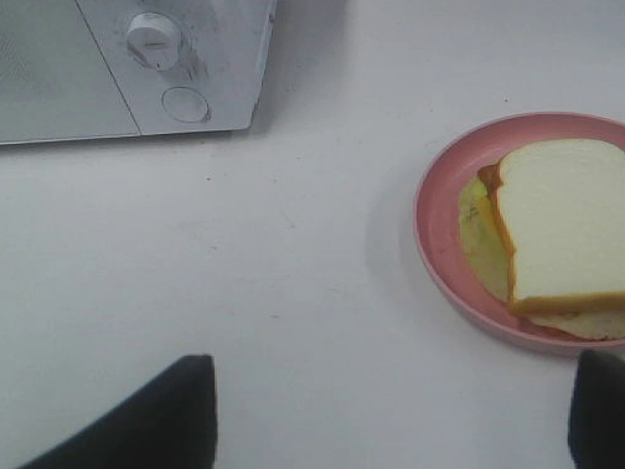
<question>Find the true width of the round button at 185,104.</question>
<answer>The width of the round button at 185,104 is 0.035 m.</answer>
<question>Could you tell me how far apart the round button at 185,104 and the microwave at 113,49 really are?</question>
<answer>The round button at 185,104 and the microwave at 113,49 sit about 0.066 m from each other.</answer>
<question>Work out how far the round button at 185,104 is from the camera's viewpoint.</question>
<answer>Measured from the camera, the round button at 185,104 is 0.506 m away.</answer>
